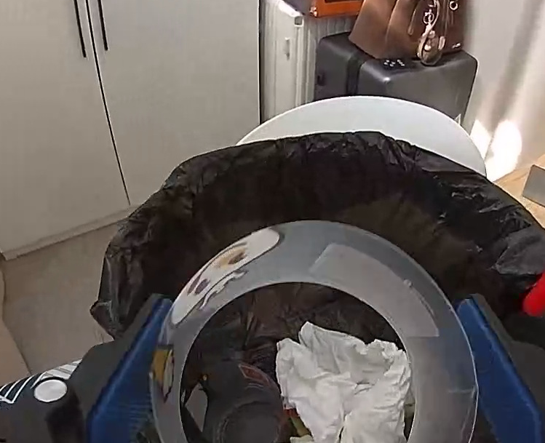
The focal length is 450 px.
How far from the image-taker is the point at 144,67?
3.890 feet

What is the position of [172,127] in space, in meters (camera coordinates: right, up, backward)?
(-0.315, 0.289, -1.363)

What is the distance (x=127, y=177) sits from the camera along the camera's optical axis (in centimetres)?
140.1

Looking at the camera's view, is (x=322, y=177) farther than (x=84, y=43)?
No

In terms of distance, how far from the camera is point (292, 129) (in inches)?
20.88

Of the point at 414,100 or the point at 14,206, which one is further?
the point at 14,206

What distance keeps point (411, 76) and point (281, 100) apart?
19.16 inches

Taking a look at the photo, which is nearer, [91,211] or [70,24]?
[70,24]

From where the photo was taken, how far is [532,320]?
199mm

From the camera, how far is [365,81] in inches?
40.33

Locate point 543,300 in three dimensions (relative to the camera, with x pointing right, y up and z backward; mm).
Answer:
(128, -41, -185)

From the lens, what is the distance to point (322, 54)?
1142mm

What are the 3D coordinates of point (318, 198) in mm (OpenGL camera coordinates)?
(33, 16, -321)

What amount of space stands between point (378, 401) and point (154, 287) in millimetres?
142

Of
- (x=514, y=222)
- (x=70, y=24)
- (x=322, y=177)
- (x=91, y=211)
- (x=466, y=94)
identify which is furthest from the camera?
(x=91, y=211)

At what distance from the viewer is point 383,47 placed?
3.267ft

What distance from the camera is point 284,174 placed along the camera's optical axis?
0.30 meters

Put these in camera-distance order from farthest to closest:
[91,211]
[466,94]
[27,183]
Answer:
[91,211] → [27,183] → [466,94]

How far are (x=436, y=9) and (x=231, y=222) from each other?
0.88 metres

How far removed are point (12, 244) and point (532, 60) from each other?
1.66 metres

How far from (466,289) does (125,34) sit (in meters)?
1.12

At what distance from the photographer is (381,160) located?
29.7 centimetres

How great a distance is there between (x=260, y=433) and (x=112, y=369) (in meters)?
0.18
